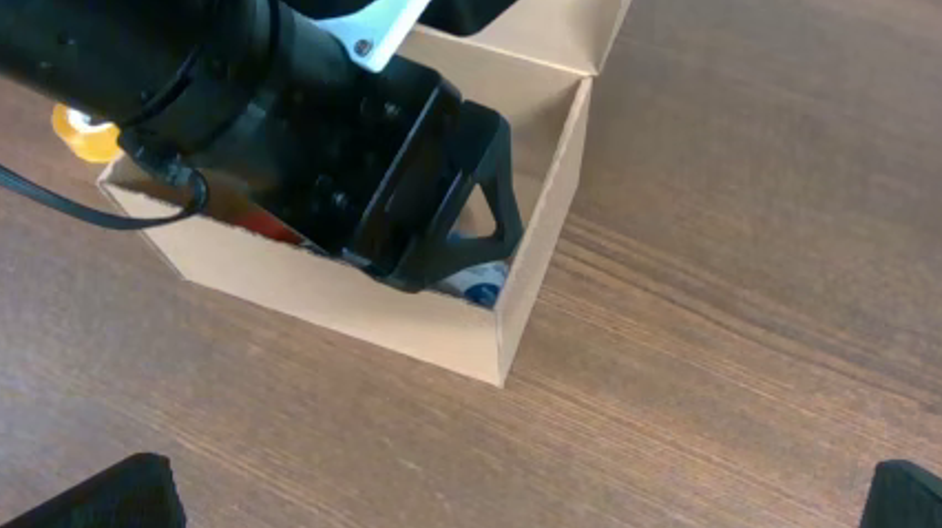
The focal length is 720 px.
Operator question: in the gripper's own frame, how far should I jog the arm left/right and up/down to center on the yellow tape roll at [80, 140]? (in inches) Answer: Left by 10.3 inches and down by 2.2 inches
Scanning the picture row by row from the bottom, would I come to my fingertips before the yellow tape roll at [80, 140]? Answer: Yes
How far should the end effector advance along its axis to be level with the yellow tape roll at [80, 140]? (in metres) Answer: ~0.325 metres
